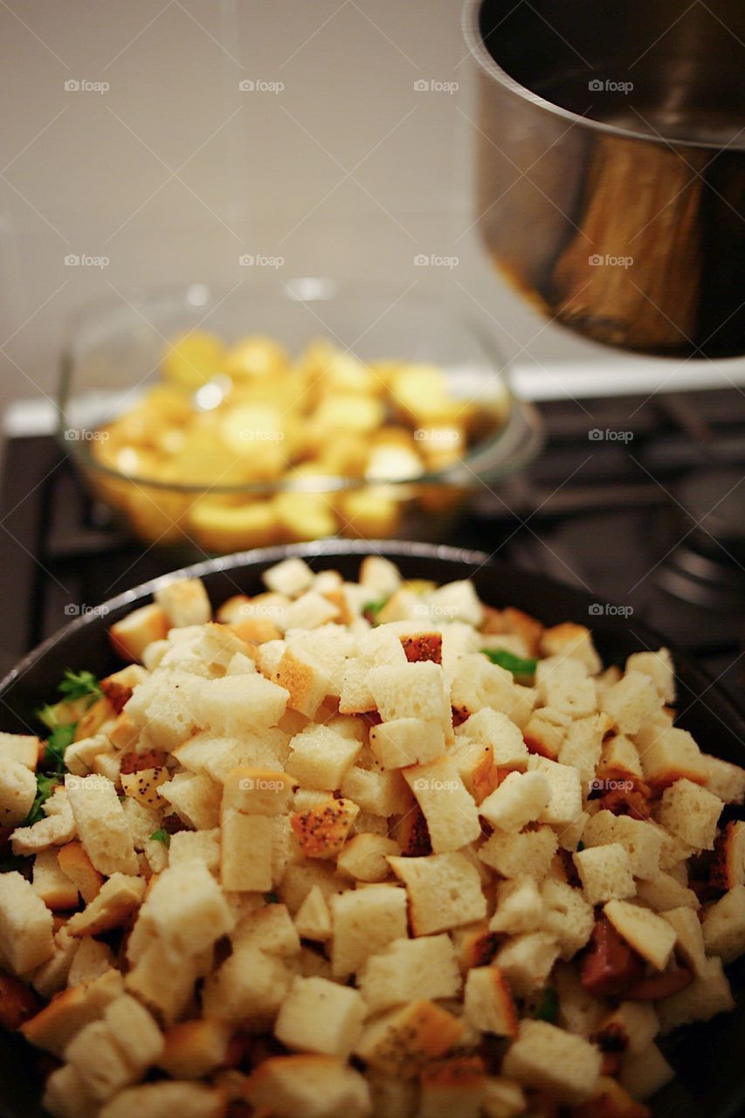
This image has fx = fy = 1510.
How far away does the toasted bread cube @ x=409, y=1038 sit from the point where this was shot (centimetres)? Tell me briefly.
The toasted bread cube @ x=409, y=1038 is at a depth of 32.2 cm.
